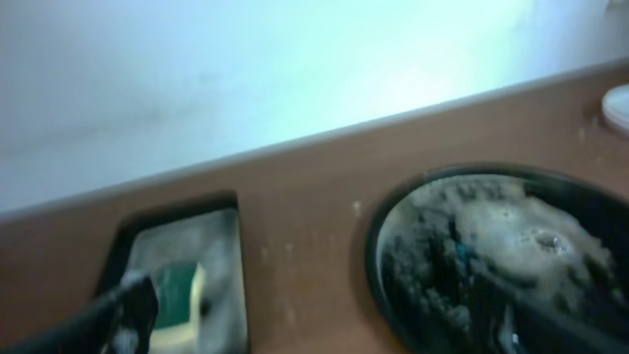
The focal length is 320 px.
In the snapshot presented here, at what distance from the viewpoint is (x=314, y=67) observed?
24.11 inches

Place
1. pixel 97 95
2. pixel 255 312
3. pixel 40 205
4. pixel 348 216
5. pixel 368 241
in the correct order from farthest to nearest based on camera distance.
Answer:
pixel 40 205, pixel 97 95, pixel 348 216, pixel 368 241, pixel 255 312

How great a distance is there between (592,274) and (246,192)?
49.7cm

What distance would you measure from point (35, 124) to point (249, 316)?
0.514 metres

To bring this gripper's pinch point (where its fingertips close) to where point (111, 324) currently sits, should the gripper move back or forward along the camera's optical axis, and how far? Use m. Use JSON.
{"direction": "back", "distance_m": 0.021}

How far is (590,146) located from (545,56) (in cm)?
28.8

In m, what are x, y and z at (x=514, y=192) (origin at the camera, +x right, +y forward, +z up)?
(0.301, 0.478, -0.022)

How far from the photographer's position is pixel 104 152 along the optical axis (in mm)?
609

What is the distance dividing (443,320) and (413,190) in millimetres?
209

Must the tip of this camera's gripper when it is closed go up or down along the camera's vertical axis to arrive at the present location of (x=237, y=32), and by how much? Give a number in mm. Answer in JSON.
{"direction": "up", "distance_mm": 284}

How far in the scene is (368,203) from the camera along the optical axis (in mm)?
509

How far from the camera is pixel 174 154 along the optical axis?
646 mm

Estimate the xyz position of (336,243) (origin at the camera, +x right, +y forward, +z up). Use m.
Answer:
(0.031, 0.453, -0.093)

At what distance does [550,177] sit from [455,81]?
0.319 meters

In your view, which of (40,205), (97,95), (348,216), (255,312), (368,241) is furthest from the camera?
(40,205)

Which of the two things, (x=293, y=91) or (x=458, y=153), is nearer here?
(x=458, y=153)

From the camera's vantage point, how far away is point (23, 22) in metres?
0.471

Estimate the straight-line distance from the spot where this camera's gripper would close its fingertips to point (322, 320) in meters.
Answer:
0.300

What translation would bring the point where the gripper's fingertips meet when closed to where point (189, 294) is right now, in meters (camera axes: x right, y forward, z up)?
(-0.149, 0.283, -0.105)

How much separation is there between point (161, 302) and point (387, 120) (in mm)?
554

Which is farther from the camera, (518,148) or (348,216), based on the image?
(518,148)

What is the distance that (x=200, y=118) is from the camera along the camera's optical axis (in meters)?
0.616

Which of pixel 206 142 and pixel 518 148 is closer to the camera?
pixel 518 148

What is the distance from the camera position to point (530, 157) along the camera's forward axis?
543mm

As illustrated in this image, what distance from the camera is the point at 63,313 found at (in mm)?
421

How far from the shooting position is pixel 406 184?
20.97 inches

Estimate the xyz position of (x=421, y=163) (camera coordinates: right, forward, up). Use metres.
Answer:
(0.190, 0.572, 0.025)
